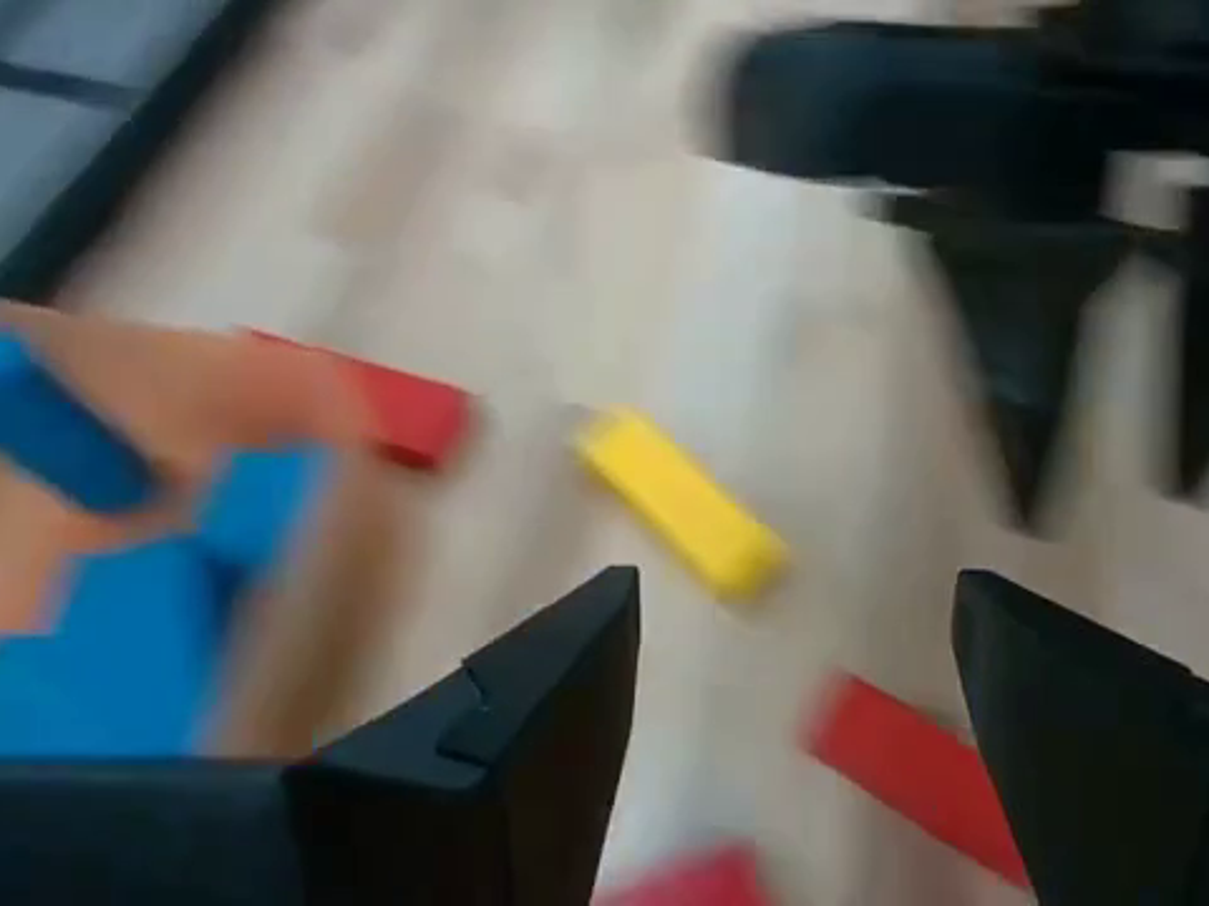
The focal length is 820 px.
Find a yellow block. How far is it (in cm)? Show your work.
Location: (676, 504)
Edges: (650, 533), (711, 473)
Span in pixels = √((711 − 650)² + (533 − 473)²) = 86 px
True span ≈ 2.8 cm
Distance from the camera = focal length × true span ÷ span in pixels = 820 × 2.8 ÷ 86 = 26.7 cm
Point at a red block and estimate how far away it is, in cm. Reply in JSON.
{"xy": [920, 773], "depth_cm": 23.3}
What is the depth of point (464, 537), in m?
0.273
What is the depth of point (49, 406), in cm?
22.3
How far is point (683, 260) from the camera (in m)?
0.337
